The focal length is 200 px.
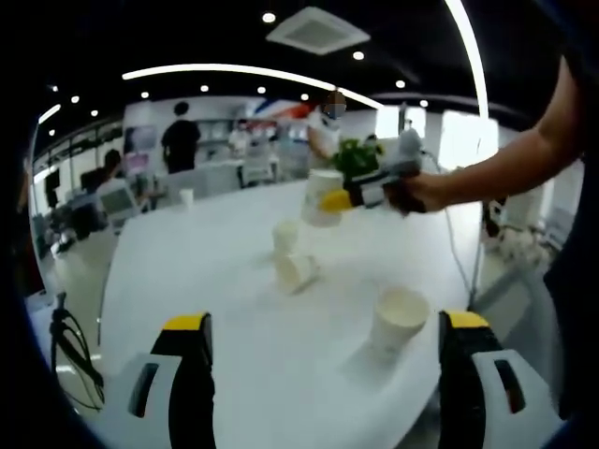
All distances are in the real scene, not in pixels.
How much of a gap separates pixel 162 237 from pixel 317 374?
665 mm

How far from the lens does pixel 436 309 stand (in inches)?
12.78

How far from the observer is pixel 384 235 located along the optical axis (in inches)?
25.18

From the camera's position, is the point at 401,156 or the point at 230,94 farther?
the point at 230,94

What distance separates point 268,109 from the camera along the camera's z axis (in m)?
5.71

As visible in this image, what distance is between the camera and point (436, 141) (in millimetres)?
4909

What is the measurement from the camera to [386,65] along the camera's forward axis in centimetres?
342.1

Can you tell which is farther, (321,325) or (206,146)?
(206,146)

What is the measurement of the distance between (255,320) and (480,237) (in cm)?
87.9

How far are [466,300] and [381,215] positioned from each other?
0.54m

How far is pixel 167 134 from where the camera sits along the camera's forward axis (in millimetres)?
1881

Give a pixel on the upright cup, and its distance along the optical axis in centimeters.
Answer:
[398,320], 20.1 centimeters

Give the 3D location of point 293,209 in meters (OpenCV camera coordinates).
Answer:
(-0.110, -0.089, 0.849)

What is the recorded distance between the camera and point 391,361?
23.3 cm

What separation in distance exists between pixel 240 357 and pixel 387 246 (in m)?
0.48

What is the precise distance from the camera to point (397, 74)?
3.82 m

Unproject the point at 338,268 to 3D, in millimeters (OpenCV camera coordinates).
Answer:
(45, 91, 459)

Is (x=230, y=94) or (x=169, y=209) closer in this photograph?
(x=169, y=209)
